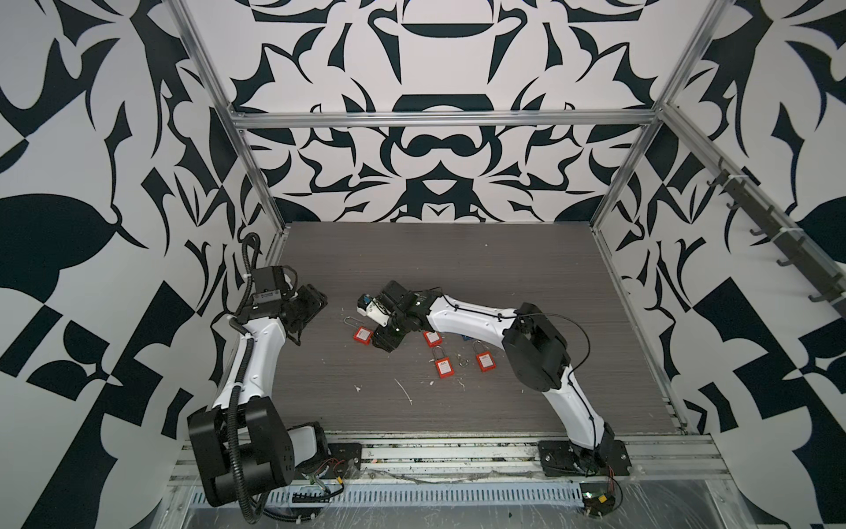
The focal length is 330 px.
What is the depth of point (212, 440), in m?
0.40
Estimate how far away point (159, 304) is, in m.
0.70
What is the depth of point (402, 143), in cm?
104.9
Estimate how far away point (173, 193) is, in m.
0.76
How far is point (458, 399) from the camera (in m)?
0.85
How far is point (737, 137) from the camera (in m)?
0.73
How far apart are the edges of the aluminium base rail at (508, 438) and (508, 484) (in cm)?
9.0
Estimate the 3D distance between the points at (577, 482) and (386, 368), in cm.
51.0
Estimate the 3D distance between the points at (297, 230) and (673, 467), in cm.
128.5
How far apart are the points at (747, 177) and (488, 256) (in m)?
0.68
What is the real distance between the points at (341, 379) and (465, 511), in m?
0.41
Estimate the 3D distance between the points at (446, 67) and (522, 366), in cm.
76.0
